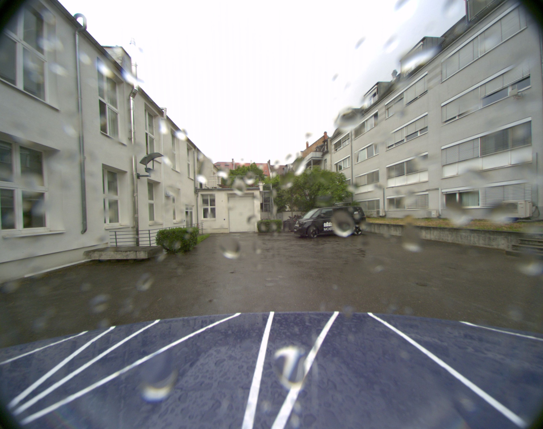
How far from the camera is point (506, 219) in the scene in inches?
401

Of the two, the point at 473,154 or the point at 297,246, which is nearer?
the point at 297,246

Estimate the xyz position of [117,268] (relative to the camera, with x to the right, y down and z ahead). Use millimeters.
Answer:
(-4796, 1605, 5906)

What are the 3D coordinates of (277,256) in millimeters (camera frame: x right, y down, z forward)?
(177, 1534, 7307)

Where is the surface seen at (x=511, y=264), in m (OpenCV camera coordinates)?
(6.95, 1.40, 5.55)

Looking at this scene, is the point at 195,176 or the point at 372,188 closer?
the point at 195,176

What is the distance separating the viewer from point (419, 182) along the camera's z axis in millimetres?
15627

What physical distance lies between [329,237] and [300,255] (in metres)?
5.93

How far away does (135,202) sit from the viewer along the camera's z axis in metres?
8.65

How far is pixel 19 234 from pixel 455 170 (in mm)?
20968

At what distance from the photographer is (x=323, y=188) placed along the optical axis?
22.7 meters

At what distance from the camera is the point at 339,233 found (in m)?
11.7

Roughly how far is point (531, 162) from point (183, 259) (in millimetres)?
17128

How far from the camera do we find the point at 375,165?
66.9 feet

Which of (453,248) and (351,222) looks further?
(351,222)

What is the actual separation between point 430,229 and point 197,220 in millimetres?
16367

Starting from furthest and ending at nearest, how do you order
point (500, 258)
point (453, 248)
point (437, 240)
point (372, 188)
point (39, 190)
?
point (372, 188)
point (437, 240)
point (453, 248)
point (500, 258)
point (39, 190)

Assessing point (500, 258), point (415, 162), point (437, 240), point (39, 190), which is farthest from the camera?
point (415, 162)

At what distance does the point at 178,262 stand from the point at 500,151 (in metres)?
18.0

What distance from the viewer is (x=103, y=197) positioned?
759cm

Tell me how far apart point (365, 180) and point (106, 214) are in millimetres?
23063

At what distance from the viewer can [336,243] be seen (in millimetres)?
10187

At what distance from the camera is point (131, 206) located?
28.2 ft
